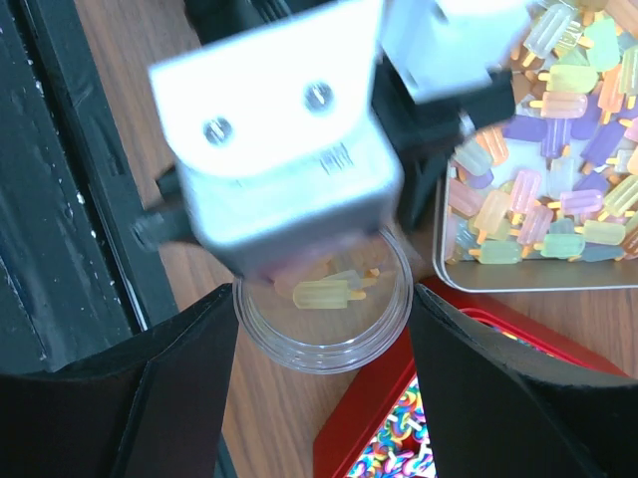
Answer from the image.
Question: Would the surface at column 121, row 57 be farther from the viewpoint than the surface at column 349, row 420?
Answer: No

Question: Report the point-to-point distance between the silver tin at column 454, row 254 and the red tin at column 364, row 438.
Answer: 128 millimeters

Question: Taking the surface at column 228, row 362 as the reference, how far behind it is the silver tin at column 454, row 254 in depth?
Answer: 127 millimeters

Question: What's the z-distance of the surface at column 210, row 241 from the camera?
Answer: 83 millimeters

Question: From the camera's point of view, is the red tin at column 364, row 438 more than 600 millimeters away?
Answer: No

